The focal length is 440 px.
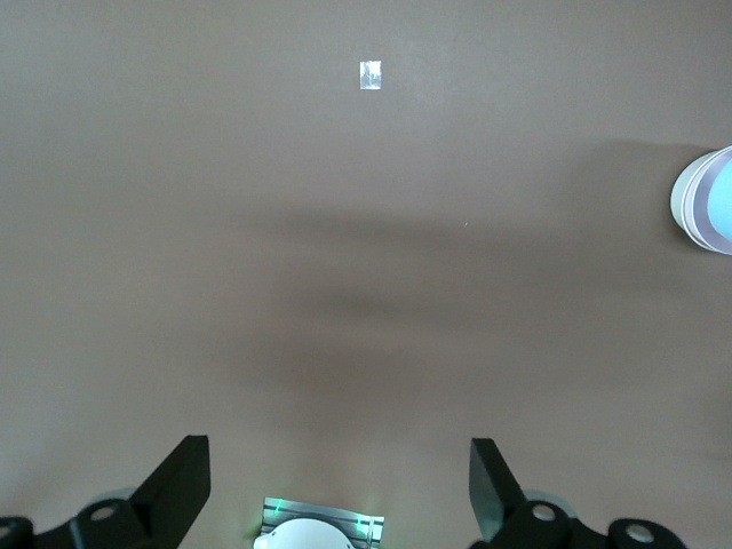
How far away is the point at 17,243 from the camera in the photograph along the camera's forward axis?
613 mm

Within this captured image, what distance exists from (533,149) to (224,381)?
0.527 metres

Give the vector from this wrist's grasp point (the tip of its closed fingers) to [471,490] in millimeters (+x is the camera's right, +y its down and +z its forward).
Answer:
(45, 8, -17)

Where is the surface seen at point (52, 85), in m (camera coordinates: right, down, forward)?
(-0.390, -0.239, 0.540)

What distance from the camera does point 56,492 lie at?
30.03 inches

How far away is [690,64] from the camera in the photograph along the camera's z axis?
475 mm

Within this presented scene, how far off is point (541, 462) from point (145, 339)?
61.2cm

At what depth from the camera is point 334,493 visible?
2.326 ft

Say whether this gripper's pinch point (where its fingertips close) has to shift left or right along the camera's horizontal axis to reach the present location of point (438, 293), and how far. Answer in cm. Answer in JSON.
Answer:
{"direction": "right", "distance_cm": 10.1}

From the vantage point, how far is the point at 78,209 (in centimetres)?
58.9

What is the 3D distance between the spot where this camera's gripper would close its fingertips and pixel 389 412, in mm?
506

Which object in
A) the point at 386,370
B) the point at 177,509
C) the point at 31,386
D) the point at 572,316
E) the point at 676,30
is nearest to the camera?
the point at 177,509

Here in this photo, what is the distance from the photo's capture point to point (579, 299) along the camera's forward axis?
0.569m

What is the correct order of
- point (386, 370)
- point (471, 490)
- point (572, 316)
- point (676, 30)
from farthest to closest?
point (386, 370) → point (572, 316) → point (676, 30) → point (471, 490)

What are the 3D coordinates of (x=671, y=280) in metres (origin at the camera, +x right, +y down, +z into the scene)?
(0.380, 0.002, 0.552)

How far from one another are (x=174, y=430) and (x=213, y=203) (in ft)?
1.232

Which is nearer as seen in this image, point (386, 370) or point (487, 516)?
point (487, 516)

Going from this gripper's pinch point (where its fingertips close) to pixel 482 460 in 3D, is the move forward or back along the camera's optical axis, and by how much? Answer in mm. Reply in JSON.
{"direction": "back", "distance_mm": 32}

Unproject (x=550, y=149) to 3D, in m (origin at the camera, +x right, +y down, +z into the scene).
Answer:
(0.211, -0.152, 0.515)

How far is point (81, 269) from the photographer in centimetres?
61.8

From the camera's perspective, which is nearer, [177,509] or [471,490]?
[177,509]

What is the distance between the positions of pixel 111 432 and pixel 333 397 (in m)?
0.375

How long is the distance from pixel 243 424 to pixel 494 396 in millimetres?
380

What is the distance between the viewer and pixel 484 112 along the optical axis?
1.668ft

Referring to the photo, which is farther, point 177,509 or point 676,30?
point 676,30

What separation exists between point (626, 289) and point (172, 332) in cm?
62.0

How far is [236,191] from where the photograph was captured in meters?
0.562
